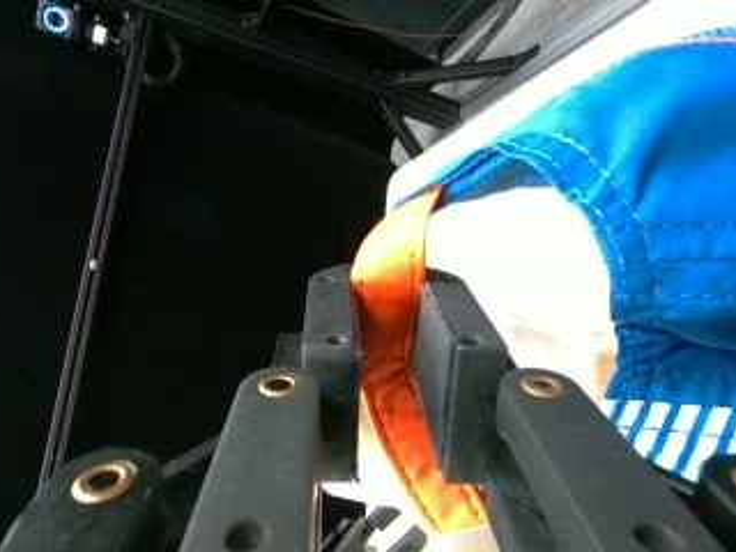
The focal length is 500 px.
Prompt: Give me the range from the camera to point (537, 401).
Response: approx. 7.6 centimetres

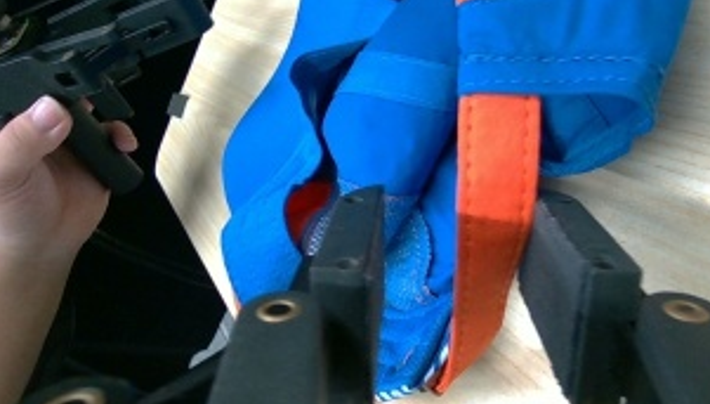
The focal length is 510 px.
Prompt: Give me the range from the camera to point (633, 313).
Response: approx. 6.6 centimetres

